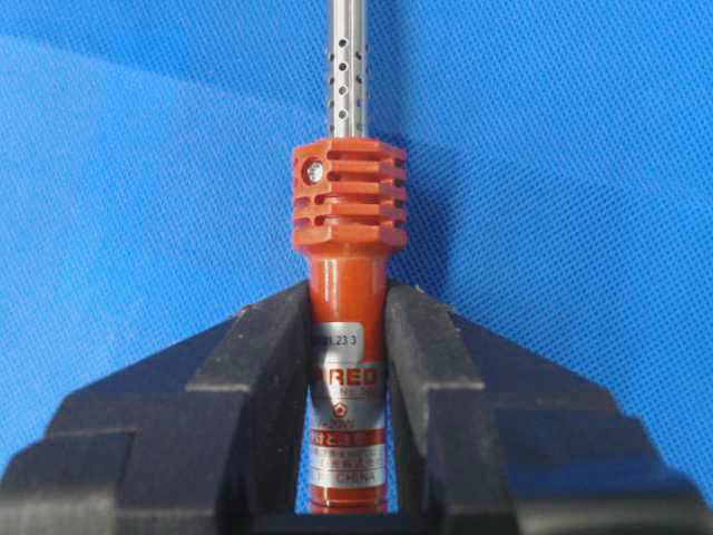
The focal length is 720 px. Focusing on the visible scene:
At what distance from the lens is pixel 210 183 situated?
16.7 cm

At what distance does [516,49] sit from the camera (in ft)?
0.535

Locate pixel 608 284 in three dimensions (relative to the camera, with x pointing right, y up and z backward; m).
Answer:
(0.056, -0.002, -0.159)

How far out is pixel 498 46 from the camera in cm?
16.4

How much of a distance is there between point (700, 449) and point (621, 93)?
81mm

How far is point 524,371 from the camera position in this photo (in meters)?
0.092

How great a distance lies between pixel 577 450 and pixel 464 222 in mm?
95

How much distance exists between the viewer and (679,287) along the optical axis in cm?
15.8

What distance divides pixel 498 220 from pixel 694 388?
2.20 inches

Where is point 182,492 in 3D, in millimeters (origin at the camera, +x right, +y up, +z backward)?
(-16, -20, -68)

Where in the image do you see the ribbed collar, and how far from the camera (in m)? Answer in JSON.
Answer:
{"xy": [348, 207], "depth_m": 0.146}

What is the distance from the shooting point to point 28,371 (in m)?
0.171

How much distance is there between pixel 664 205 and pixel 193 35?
0.374ft

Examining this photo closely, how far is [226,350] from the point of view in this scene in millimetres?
103

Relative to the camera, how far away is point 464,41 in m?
0.164

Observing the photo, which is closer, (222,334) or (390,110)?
(222,334)

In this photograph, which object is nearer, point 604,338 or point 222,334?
point 222,334
